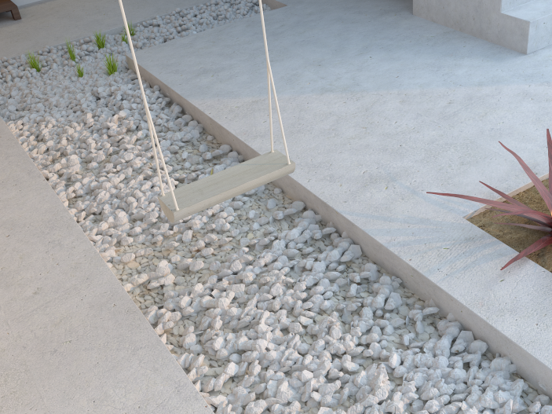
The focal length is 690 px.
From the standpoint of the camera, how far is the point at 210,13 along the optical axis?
16.4ft

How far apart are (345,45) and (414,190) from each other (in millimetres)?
1627

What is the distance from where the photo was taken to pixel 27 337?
2.39 meters

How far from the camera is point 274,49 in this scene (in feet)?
13.7

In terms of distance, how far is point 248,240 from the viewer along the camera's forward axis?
2.78 meters

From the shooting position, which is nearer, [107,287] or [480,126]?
[107,287]

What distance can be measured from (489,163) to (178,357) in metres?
1.51

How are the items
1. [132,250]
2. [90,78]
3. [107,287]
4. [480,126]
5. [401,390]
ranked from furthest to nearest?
1. [90,78]
2. [480,126]
3. [132,250]
4. [107,287]
5. [401,390]

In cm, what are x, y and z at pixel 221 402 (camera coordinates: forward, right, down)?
(209, -16, 59)

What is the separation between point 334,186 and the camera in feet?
9.34

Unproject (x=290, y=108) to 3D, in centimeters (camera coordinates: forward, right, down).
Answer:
(350, 8, -49)

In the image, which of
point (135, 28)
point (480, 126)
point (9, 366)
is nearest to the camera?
point (9, 366)

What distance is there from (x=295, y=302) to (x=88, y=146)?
1.67 metres

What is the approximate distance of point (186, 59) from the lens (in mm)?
4197

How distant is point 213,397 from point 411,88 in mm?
2051

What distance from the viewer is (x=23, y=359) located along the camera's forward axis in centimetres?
230

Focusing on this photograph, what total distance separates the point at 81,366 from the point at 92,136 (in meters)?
1.69

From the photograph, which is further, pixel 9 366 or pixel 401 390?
pixel 9 366

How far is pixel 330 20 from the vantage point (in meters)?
4.48

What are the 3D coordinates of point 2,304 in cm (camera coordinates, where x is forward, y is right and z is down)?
(256, -99, 36)

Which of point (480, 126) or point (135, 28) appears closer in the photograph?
point (480, 126)

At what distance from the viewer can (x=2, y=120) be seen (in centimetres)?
390

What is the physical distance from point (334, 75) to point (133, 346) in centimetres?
205
